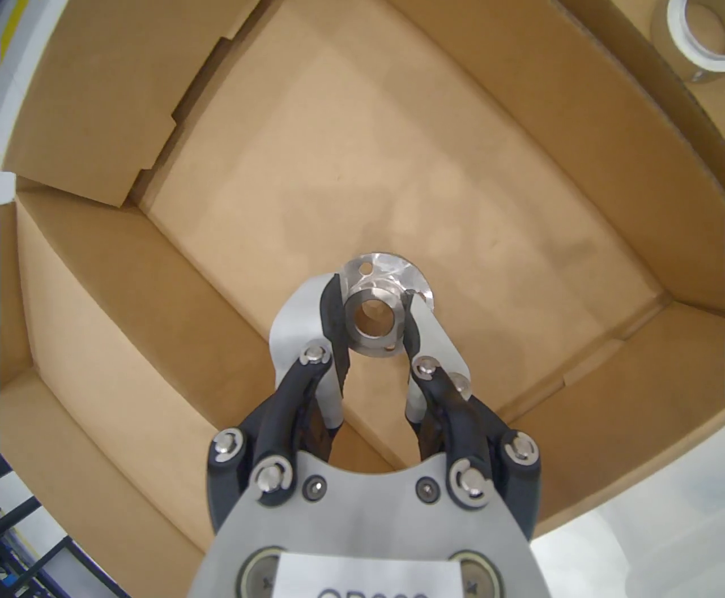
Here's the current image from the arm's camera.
Which object has the greater depth, point column 260, row 257 or point column 387, row 302? Tell me briefly. -> That's point column 260, row 257.
Work out how far point column 413, row 571 is from the flange at pixel column 379, row 317. Answer in centimetres. Tell me briefly. -> I get 10.2 centimeters.
camera-to-point column 395, row 396 minus camera-to-flange at pixel column 379, row 317 (centimetres)? Tell me briefly. -> Something like 3.6 centimeters.
Which is nearer to us in this shot, point column 153, row 552 or point column 183, row 50? Tell me briefly. -> Point column 183, row 50 is closest.
Give me the range from the camera to point column 413, row 571. Answer in centimetres. Tell me briefly. -> 4.6 centimeters.
Estimate depth: point column 563, row 317. Answer in centimetres. Tell me briefly. -> It's 14.6 centimeters away.
Estimate, in the real 3D scene, the distance from point column 563, row 317 to point column 183, row 50. Answer in centimetres. Tell me briefly. -> Approximately 24.7 centimeters.
